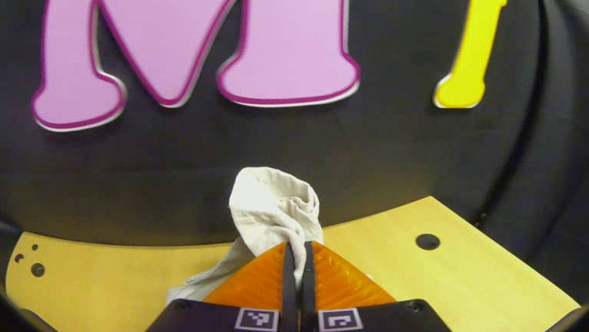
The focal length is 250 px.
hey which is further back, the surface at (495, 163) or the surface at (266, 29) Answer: the surface at (495, 163)
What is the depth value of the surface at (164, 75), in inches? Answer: 7.1 inches
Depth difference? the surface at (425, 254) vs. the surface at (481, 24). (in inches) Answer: 6.2 inches
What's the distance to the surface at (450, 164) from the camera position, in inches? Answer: 17.3 inches
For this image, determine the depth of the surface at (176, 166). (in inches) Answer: 10.0 inches
